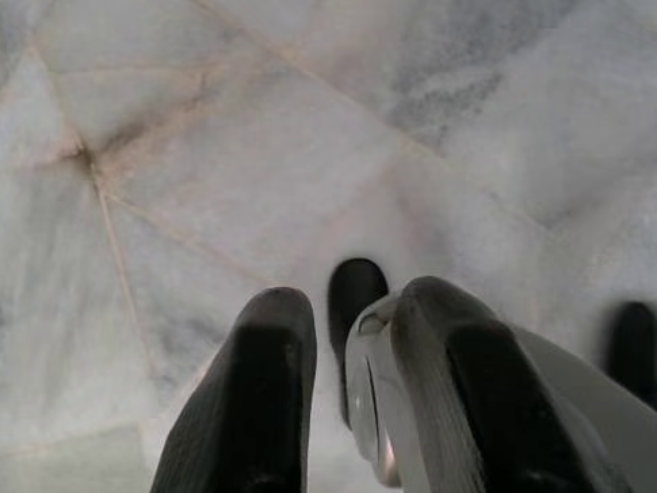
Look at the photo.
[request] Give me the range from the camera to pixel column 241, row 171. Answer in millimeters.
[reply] Around 643 mm.
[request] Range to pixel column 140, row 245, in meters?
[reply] About 0.640 m.
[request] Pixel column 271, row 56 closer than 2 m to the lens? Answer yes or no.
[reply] Yes
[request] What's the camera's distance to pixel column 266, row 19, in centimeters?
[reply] That's 64.4 cm.
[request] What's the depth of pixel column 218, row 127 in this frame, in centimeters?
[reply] It's 64.3 cm away.
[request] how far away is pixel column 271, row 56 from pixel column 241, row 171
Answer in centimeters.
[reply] About 13.7 cm, straight-line.
